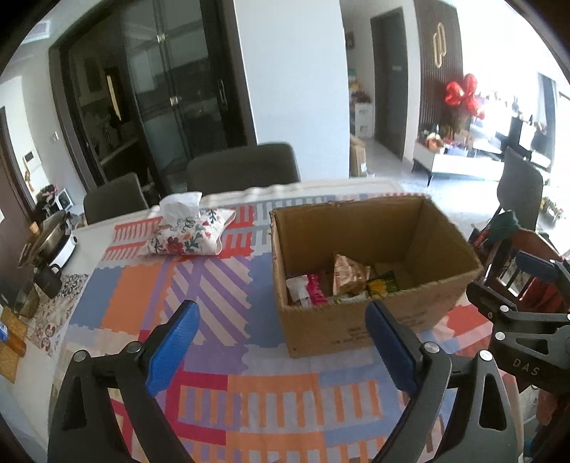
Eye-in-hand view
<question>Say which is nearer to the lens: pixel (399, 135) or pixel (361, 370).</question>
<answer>pixel (361, 370)</answer>
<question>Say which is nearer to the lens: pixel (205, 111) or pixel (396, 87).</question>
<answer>pixel (205, 111)</answer>
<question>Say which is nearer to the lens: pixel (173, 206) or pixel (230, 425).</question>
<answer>pixel (230, 425)</answer>
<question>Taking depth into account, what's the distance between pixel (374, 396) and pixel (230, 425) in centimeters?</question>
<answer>19.2</answer>
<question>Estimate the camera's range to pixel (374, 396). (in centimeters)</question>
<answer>21.4</answer>
